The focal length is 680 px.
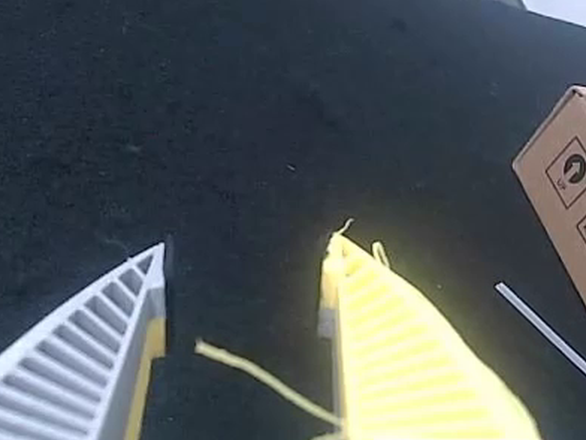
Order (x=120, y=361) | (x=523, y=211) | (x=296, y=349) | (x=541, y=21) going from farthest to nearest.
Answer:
(x=541, y=21) > (x=523, y=211) > (x=296, y=349) > (x=120, y=361)

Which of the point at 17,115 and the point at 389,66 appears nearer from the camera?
the point at 17,115

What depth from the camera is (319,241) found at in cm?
27.1

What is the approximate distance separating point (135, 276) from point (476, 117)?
0.287 meters

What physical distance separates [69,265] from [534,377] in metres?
0.173

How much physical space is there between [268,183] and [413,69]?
0.471ft

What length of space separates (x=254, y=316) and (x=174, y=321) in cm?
2.9

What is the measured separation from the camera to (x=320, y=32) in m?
0.374

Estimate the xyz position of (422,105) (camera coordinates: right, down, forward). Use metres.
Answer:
(0.068, -0.060, 0.360)

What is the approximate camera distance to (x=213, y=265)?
0.246 m

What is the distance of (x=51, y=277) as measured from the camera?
0.722 ft

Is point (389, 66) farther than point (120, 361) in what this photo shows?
Yes

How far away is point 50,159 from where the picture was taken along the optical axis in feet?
0.822

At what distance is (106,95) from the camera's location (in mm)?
283

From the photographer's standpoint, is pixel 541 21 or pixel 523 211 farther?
pixel 541 21

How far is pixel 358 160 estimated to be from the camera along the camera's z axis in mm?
312

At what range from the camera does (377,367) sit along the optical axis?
103mm

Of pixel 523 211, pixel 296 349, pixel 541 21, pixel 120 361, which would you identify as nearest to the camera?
pixel 120 361

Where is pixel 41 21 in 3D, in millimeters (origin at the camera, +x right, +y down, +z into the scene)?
(-116, -91, 300)

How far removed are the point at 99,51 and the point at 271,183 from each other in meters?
0.102

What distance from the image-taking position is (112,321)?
0.105 meters

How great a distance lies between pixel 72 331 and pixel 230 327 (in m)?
0.135

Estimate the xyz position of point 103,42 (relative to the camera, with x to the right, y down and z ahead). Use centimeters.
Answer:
(-8.8, -8.2, 30.5)
